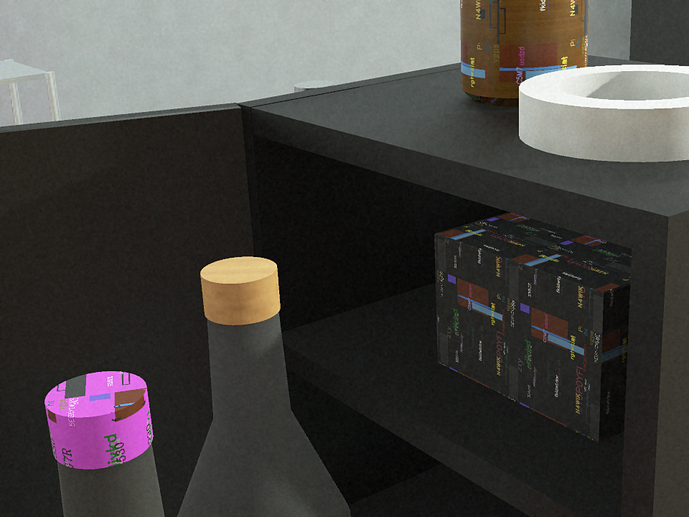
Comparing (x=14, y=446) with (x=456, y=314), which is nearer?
(x=456, y=314)

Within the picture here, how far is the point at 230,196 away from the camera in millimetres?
652

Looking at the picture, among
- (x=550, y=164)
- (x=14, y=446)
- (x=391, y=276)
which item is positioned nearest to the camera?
(x=550, y=164)

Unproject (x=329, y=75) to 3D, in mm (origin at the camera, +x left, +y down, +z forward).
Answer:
(42, -524, 2993)

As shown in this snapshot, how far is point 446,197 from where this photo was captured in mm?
741

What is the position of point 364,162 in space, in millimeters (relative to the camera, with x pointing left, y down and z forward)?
(-11, -50, 546)

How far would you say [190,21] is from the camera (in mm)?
3008

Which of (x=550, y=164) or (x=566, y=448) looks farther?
(x=566, y=448)

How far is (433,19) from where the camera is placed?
2891 millimetres

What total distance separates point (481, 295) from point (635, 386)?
16.2 centimetres

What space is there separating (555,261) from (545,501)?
0.126 metres

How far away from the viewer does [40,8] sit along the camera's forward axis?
3.069m

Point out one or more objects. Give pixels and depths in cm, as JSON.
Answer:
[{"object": "box", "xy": [537, 318], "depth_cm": 54.5}]

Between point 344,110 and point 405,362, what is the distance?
15.5 centimetres

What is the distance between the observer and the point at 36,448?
0.672 meters

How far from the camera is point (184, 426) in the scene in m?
0.694

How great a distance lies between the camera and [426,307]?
28.01 inches

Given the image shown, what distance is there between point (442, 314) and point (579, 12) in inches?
7.35
